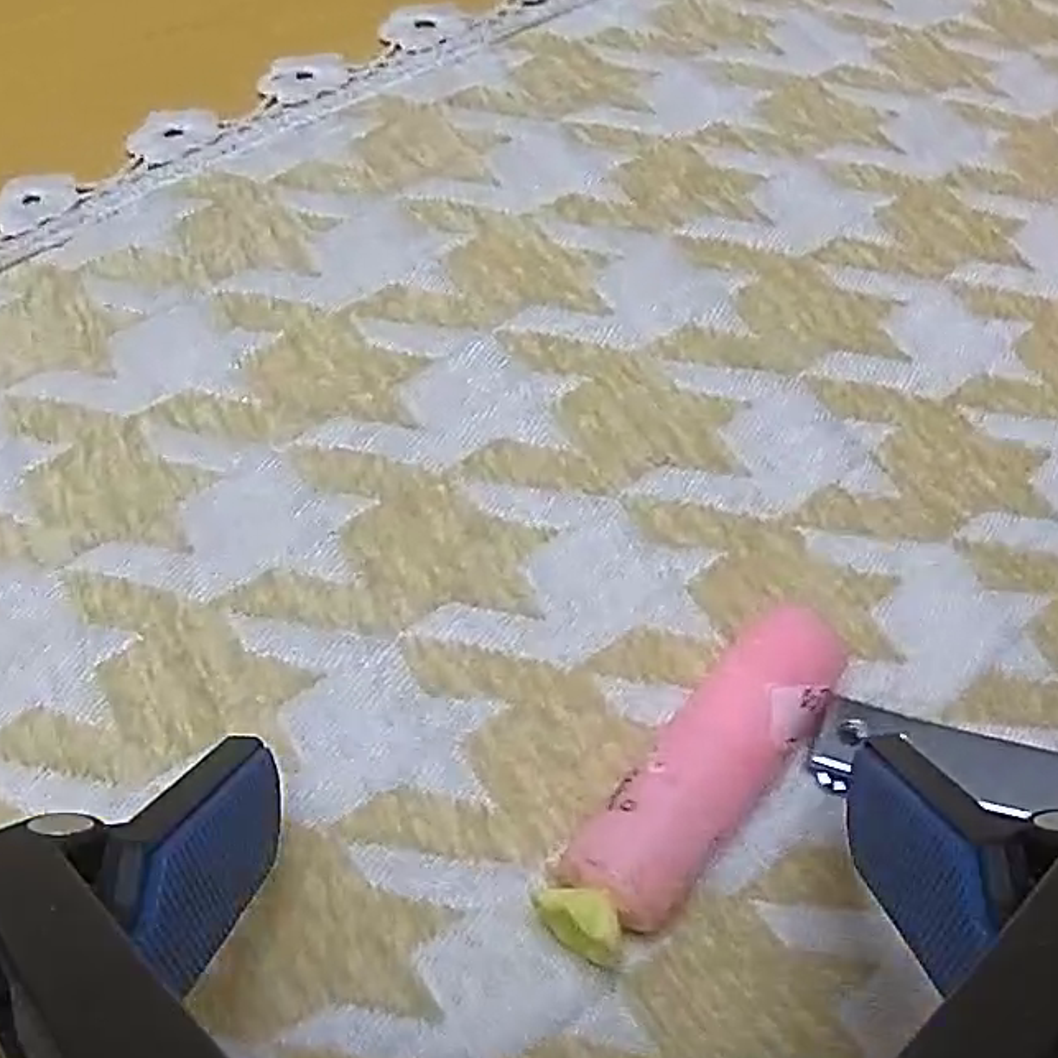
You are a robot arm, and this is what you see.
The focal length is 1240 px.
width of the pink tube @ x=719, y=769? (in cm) Best guess: 1.7 cm.
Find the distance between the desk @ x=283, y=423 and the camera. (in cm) About 21.9 cm from the camera.
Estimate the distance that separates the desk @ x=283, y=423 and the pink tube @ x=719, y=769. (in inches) The distance is about 4.0 in.
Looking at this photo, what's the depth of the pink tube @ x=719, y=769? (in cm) The depth is 17.0 cm.
